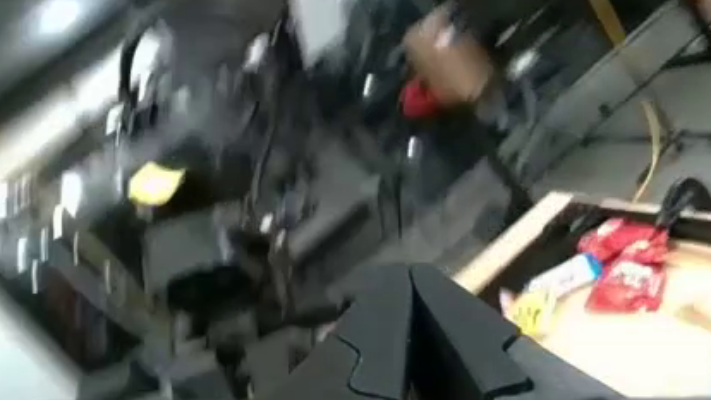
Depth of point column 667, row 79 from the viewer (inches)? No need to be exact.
Around 126 inches.
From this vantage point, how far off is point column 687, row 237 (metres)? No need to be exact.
Around 0.59 metres.
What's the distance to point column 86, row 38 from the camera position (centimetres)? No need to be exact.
Around 327 centimetres.
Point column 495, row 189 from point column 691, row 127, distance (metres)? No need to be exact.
Around 1.14 metres.
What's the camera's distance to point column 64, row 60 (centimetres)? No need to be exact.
Around 326 centimetres.
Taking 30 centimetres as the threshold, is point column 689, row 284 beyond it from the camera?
Yes.
